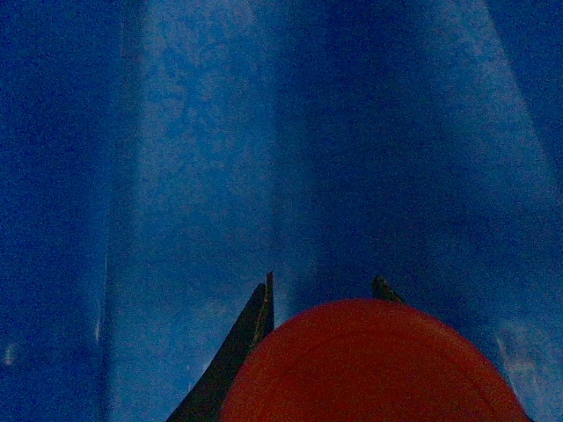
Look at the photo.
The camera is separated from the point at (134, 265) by 0.19 m.
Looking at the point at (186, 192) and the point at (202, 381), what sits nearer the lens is the point at (202, 381).
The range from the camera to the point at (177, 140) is 0.21 m.
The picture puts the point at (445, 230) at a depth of 0.19 m.
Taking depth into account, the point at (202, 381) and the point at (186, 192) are 0.15 m apart.
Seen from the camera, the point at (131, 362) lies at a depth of 0.17 m.
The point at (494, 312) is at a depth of 0.17 m.
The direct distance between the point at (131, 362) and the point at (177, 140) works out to 0.12 m.
